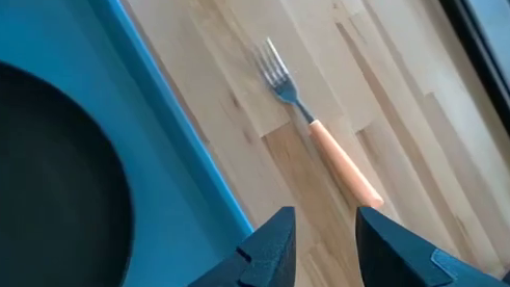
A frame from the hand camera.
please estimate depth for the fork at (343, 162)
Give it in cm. 34.7
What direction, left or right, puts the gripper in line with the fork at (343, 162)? right
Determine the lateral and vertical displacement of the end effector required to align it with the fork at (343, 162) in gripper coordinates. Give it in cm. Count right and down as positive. 3.6, 6.7
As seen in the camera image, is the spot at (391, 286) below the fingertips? yes
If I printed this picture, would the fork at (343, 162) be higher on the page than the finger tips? yes
